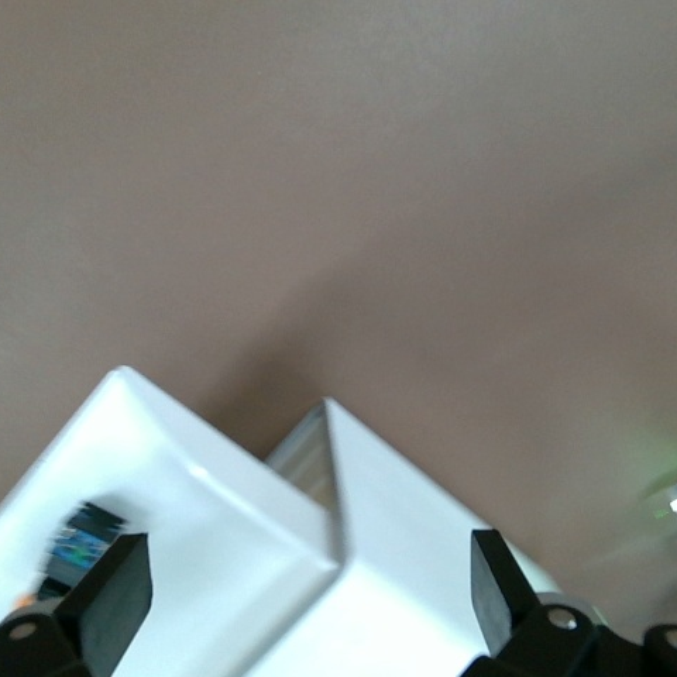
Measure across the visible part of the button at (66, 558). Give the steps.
Physical span ≈ 6.6 cm
Opposite edges: (38, 591), (109, 511)
Span in pixels = √((109 - 38)² + (591 - 511)²) = 107 px
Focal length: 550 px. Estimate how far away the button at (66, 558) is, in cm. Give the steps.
Distance from the camera = focal length · physical span / span in pixels = 550 · 6.6 / 107 = 33.9 cm
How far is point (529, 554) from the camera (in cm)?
65.3
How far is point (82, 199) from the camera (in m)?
0.508
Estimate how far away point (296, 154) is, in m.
0.512
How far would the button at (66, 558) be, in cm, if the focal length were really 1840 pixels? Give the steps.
Distance from the camera = focal length · physical span / span in pixels = 1840 · 6.6 / 107 = 113.5 cm
